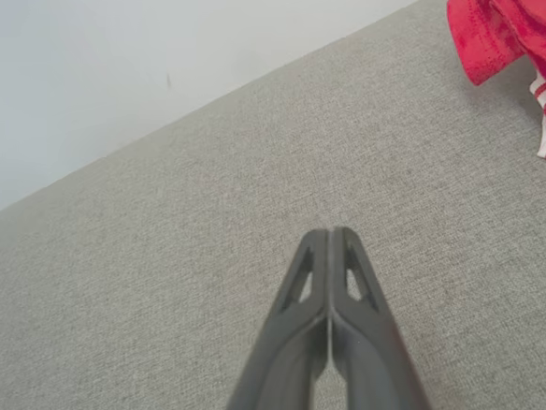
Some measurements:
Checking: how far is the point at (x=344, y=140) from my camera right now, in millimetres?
Around 281 millimetres
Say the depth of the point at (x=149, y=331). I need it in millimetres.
Around 240 millimetres
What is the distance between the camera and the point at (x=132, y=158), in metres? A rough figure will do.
Around 0.44 metres
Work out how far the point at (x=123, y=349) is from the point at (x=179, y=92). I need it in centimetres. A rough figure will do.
Around 47 centimetres
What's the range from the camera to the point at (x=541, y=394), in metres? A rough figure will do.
Around 0.14 metres
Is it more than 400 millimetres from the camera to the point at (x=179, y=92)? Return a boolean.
True
